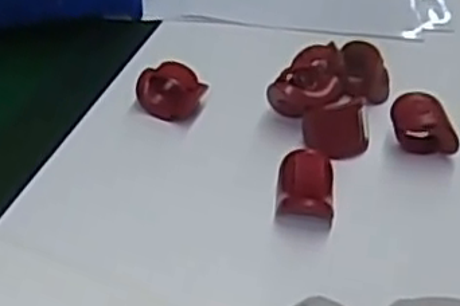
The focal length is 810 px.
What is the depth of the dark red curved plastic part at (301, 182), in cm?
43.3
